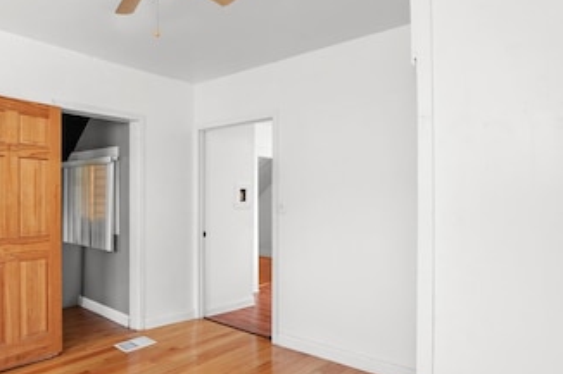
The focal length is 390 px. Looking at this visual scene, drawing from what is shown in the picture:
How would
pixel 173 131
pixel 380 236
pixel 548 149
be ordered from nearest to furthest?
pixel 548 149, pixel 380 236, pixel 173 131

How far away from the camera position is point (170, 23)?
2805 millimetres

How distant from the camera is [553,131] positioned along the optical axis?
219 centimetres

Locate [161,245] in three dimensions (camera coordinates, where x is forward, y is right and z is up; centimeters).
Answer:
(400, -131, -62)

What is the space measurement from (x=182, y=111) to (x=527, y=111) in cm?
306

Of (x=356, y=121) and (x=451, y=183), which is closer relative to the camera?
(x=451, y=183)

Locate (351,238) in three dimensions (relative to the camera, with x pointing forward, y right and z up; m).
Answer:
(3.50, 0.49, -0.42)

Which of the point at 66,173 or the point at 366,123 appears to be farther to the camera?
the point at 66,173

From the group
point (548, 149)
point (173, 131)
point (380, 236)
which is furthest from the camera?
point (173, 131)

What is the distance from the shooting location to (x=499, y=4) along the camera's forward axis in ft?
7.41

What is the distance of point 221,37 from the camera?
3159mm

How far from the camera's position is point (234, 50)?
3.49 m

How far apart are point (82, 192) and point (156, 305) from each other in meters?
1.62

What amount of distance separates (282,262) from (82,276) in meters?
2.66

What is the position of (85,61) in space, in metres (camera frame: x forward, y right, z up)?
(3.26, -1.82, 1.17)

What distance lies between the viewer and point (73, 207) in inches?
172

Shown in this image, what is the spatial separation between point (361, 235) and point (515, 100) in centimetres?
153

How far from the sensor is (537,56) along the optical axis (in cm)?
221

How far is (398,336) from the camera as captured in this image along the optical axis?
331 centimetres

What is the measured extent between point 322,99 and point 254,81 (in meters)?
0.77

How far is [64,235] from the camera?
4446 millimetres

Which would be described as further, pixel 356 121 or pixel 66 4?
pixel 356 121

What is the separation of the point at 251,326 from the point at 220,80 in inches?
105
